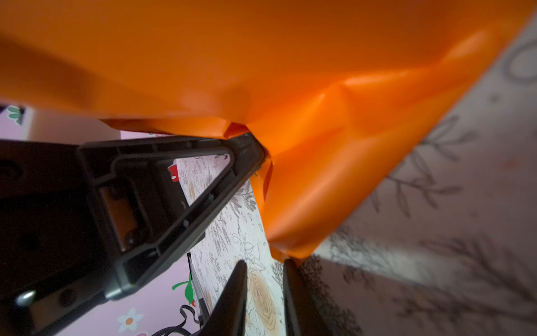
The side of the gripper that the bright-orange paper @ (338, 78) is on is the right.
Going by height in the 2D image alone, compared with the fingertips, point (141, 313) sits lower.
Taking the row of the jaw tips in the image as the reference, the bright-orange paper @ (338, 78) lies above it.
